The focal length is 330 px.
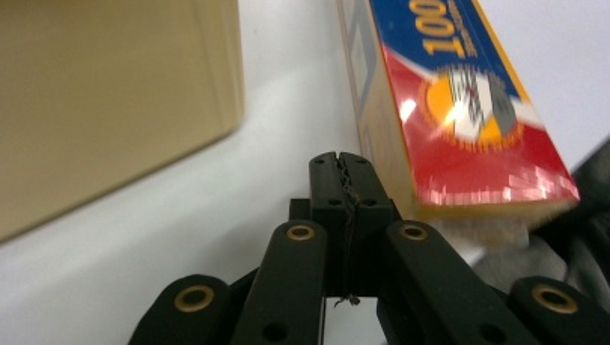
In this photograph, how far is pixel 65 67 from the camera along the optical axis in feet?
0.29

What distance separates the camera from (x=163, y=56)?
105mm

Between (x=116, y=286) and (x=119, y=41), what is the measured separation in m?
0.10

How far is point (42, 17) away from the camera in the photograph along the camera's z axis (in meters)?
0.08

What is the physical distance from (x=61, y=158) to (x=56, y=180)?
0.01 metres

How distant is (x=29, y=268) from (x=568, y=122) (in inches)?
10.88

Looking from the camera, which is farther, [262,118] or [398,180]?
[262,118]

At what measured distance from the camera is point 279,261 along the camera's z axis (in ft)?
0.21

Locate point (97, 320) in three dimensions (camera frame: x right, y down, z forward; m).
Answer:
(-0.079, 0.056, 0.125)

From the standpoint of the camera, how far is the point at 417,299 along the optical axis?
0.191 feet

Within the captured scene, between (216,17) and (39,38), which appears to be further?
(216,17)

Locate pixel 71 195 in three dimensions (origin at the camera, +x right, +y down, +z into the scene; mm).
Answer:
(-95, 9, 133)

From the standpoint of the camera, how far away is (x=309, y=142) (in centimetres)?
17.0

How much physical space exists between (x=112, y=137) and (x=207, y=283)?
8.5cm

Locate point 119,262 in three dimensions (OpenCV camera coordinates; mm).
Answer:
(-77, 37, 136)

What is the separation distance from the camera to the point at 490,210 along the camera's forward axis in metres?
0.10

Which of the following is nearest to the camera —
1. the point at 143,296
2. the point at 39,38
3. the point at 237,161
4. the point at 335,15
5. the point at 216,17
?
the point at 39,38

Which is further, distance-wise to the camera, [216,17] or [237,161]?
[237,161]

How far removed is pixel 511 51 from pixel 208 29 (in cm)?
20.1

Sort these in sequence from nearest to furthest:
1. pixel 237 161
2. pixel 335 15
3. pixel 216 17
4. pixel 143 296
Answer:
pixel 216 17
pixel 143 296
pixel 237 161
pixel 335 15

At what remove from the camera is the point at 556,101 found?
0.19 meters

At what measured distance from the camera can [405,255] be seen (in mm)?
66

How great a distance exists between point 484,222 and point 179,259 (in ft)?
0.39
